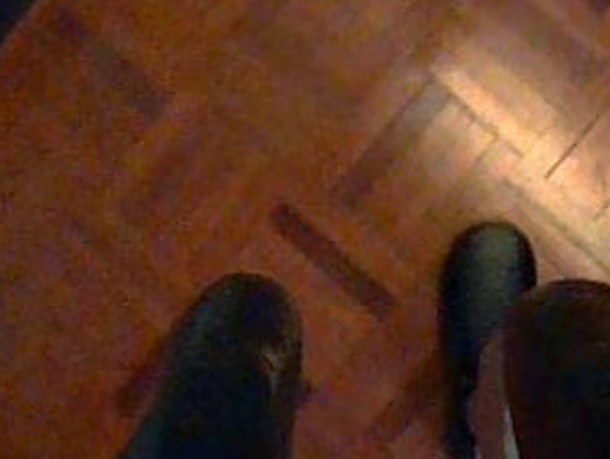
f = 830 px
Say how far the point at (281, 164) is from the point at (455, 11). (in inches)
7 inches
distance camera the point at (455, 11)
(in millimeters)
644 millimeters
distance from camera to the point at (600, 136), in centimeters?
63 centimeters
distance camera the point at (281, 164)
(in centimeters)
65 centimeters
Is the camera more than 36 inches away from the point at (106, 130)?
no
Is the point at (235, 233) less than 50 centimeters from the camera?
no
